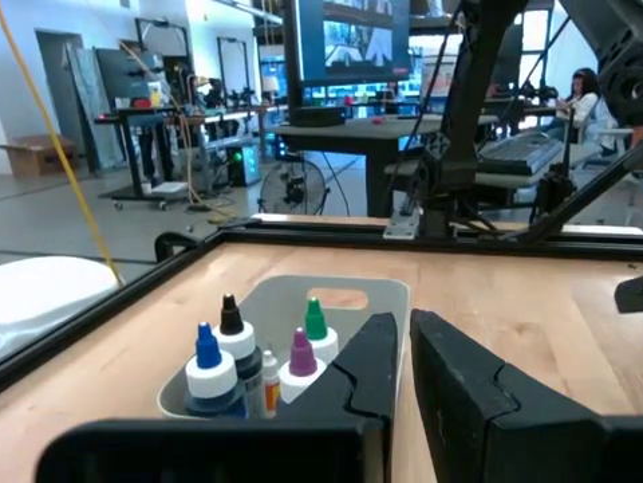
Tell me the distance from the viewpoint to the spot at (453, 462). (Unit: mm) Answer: 72 millimeters.
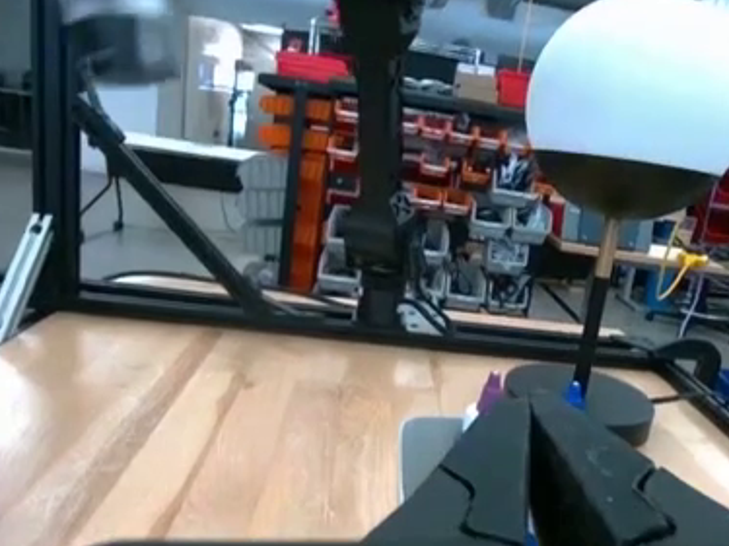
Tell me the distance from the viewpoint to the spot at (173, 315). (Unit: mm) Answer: 758 millimeters.
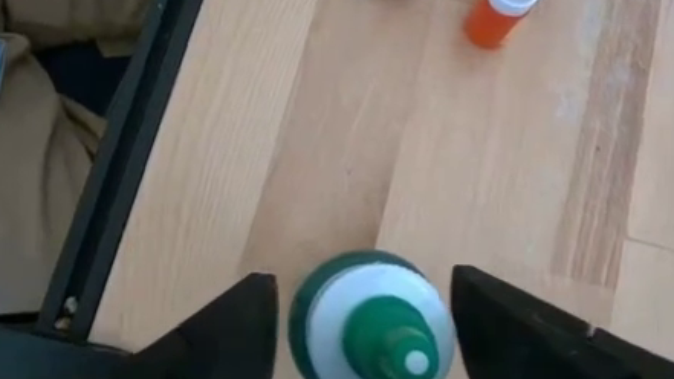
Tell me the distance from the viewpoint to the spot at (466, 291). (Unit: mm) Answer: 98 millimeters.
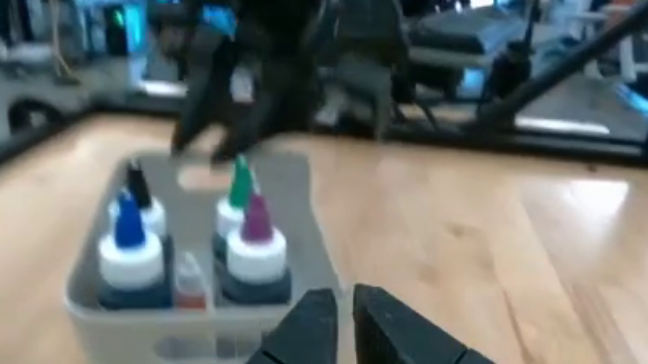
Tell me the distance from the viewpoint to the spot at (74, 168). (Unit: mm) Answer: 541 millimeters.
